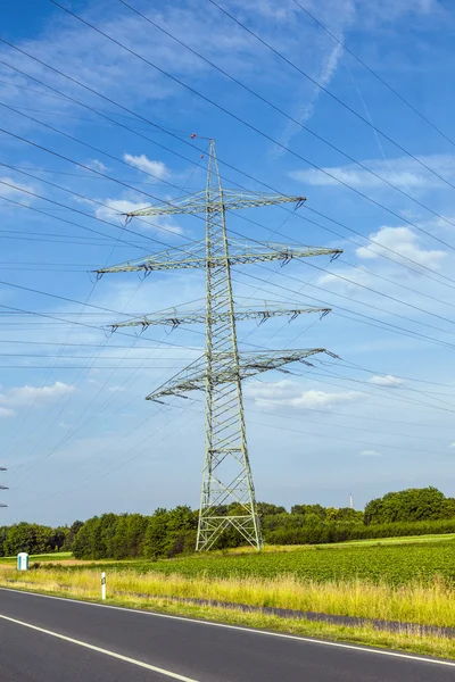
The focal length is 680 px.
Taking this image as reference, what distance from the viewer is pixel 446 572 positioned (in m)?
24.9

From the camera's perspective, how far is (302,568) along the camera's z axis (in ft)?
98.8

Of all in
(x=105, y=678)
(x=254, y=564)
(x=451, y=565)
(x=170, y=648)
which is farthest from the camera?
(x=254, y=564)

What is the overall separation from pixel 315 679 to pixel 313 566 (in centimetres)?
2379

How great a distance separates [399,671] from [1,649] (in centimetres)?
690

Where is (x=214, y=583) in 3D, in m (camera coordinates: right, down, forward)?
(-0.46, 8.59, 24.14)

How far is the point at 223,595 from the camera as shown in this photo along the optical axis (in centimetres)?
2225

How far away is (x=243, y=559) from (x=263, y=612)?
67.2 feet

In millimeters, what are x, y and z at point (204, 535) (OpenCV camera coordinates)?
(-1487, 12443, 43531)

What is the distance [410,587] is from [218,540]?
136 ft

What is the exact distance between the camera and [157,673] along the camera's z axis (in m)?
9.30

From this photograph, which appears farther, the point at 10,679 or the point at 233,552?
the point at 233,552

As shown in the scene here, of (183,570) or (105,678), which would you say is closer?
(105,678)

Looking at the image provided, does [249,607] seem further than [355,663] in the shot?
Yes

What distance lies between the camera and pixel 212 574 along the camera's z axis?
101ft

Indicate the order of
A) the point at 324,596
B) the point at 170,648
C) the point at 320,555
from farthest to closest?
1. the point at 320,555
2. the point at 324,596
3. the point at 170,648

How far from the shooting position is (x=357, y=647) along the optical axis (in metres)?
11.5

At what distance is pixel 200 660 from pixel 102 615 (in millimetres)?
8597

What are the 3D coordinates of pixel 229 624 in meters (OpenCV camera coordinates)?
(0.04, 6.35, 15.27)

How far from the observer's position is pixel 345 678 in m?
8.84

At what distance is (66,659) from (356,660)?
447 centimetres

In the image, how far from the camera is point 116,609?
1975 centimetres

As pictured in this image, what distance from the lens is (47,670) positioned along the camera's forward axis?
9.82 meters
